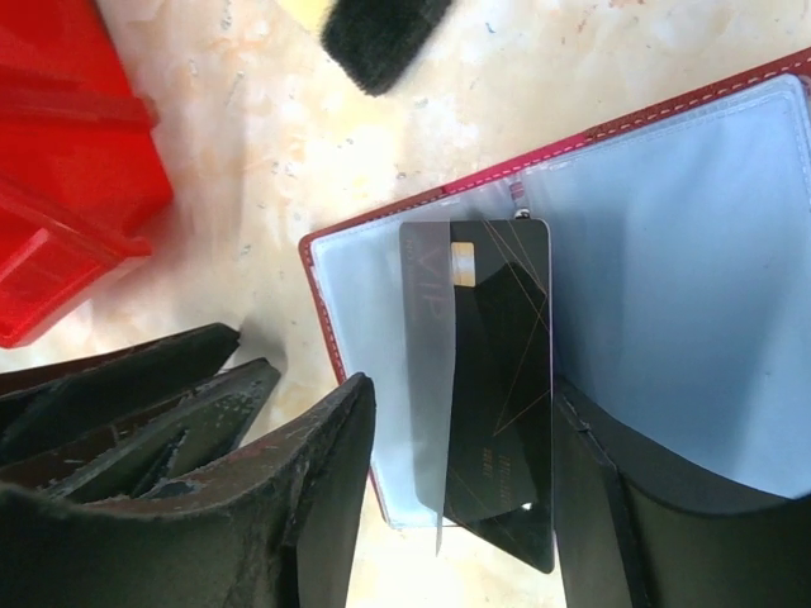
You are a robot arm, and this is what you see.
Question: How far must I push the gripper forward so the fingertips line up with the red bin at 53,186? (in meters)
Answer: 0.064 m

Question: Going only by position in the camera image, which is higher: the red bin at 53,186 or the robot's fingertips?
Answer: The red bin at 53,186

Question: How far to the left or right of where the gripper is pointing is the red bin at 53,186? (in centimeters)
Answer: Left 13.3 cm

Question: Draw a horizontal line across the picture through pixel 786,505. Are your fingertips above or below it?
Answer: Above

